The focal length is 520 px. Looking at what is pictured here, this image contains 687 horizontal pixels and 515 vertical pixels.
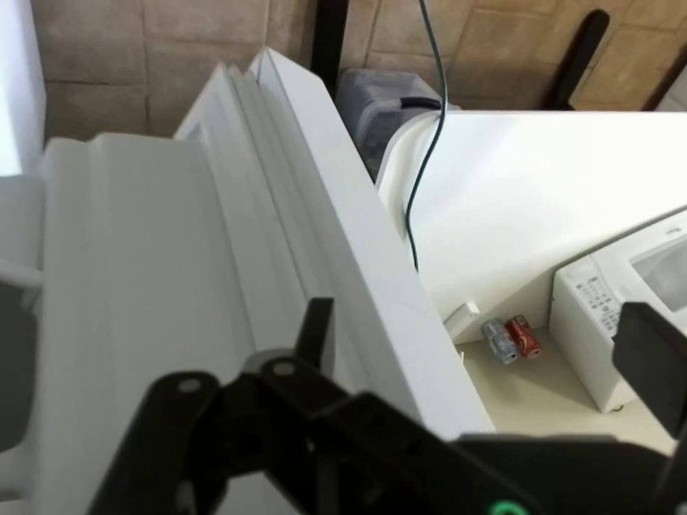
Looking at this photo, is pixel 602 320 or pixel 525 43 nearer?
pixel 602 320

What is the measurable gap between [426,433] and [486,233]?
1101 mm

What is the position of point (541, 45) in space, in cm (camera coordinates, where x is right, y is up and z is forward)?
(63.8, 68.4, 166.0)

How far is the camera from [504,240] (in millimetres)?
1189

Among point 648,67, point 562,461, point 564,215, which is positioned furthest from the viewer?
point 648,67

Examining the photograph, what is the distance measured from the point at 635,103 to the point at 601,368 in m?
1.186

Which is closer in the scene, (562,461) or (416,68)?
(562,461)

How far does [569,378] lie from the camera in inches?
58.74

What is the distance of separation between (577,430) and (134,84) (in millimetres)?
1503

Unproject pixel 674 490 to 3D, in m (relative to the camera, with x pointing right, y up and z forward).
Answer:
(0.046, -0.032, 0.070)

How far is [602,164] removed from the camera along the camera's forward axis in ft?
3.574

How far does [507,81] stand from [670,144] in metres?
0.729

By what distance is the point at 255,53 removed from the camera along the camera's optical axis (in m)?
1.432

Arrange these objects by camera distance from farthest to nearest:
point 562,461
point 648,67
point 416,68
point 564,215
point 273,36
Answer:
point 648,67 > point 416,68 > point 273,36 > point 564,215 > point 562,461

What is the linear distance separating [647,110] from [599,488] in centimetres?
232.9

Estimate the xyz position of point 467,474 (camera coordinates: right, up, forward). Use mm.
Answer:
(18, -31, 74)

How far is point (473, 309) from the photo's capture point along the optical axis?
1343 mm

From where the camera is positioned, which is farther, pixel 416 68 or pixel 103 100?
pixel 416 68

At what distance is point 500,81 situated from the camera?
1.725 metres

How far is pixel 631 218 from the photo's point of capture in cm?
128.8

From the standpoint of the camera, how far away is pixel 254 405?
11.3 centimetres

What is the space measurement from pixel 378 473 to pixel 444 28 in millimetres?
1635

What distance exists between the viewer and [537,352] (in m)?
1.460
